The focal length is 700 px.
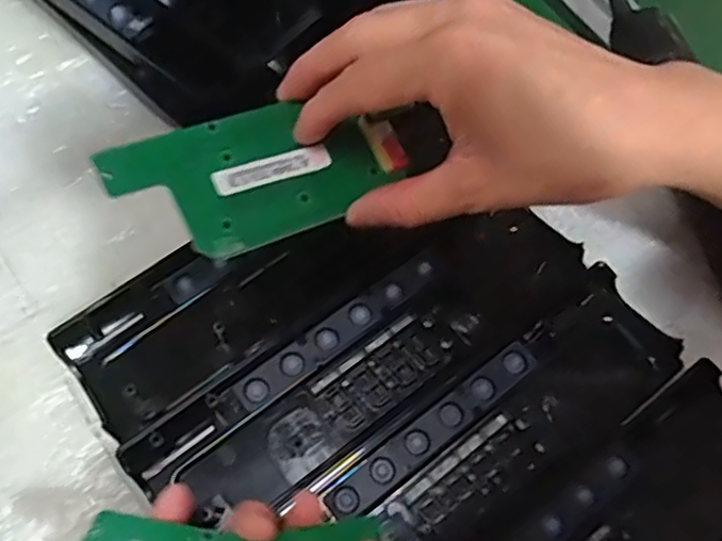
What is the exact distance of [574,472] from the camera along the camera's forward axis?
344mm

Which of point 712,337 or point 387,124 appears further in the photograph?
point 712,337

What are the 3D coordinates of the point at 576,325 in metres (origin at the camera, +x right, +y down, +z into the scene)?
(0.114, 0.029, 0.369)

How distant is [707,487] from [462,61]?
0.250 metres

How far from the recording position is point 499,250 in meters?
0.380

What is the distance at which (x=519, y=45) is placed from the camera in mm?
227

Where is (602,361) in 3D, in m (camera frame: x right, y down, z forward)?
(0.126, 0.048, 0.365)

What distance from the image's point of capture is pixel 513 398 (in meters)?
0.355

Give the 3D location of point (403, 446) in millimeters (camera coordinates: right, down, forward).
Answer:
(21, 87, 343)

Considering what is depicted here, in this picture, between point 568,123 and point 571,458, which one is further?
point 571,458

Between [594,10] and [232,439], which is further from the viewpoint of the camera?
[594,10]

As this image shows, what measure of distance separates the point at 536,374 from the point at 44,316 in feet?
0.849

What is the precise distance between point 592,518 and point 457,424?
0.253ft

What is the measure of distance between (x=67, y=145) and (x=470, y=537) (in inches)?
12.02

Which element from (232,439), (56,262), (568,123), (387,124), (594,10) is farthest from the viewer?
(594,10)

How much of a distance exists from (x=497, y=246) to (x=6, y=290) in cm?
26.4

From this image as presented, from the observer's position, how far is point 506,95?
0.741ft

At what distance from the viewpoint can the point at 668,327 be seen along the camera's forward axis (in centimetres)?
38.9

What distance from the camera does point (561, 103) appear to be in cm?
22.7

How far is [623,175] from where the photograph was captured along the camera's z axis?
0.236 m

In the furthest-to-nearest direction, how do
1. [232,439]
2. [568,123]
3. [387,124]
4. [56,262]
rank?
[56,262]
[232,439]
[387,124]
[568,123]

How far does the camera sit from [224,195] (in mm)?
269
